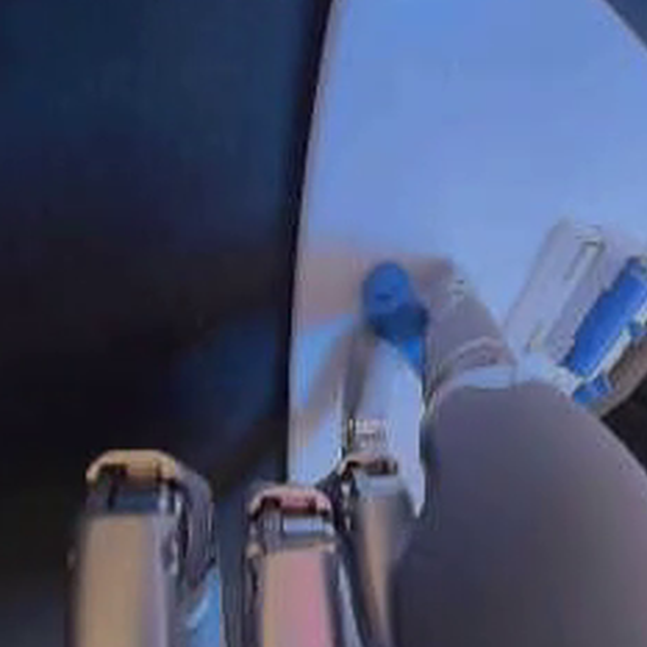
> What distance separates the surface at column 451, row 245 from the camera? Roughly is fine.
119 millimeters, roughly.
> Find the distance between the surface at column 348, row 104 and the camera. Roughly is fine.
Roughly 80 millimeters from the viewpoint.
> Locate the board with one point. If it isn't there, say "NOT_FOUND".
column 498, row 90
